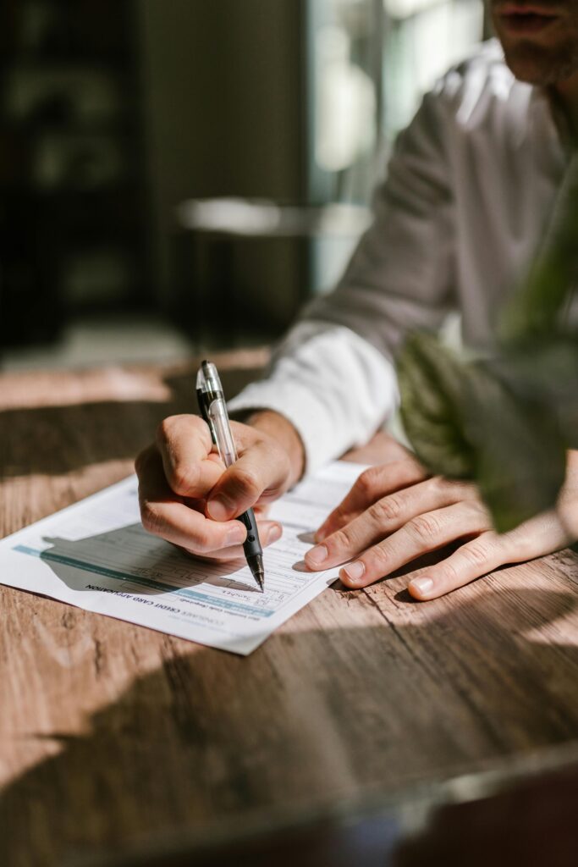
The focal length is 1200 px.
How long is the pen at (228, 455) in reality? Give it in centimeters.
13.5
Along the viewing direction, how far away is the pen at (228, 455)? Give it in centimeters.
68.1
